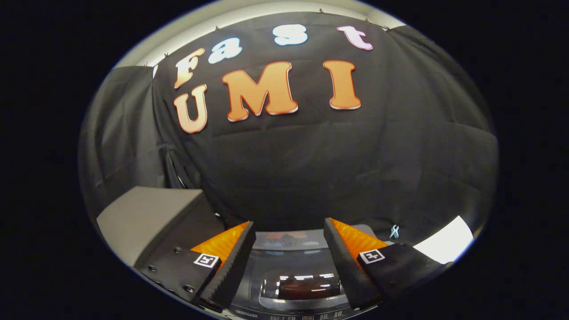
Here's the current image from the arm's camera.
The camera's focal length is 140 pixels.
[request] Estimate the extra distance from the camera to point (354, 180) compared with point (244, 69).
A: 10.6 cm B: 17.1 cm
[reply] B
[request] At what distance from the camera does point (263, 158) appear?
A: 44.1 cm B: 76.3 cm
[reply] B
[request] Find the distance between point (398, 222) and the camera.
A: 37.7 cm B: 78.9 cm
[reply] B
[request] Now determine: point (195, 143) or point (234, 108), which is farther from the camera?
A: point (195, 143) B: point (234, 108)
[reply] A
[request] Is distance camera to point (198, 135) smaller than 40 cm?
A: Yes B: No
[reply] B
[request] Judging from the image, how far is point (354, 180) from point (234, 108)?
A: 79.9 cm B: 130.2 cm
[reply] A
